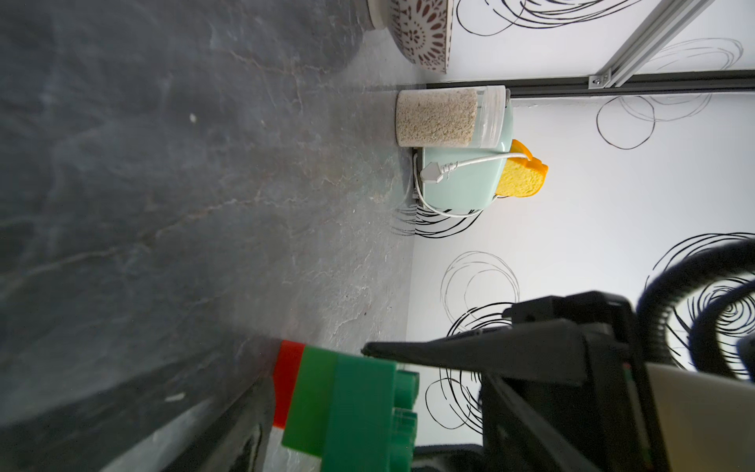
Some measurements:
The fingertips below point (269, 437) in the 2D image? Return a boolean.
False
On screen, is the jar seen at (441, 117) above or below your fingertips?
Above
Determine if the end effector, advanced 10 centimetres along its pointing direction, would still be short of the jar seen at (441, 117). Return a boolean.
True
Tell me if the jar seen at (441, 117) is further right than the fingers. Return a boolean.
True
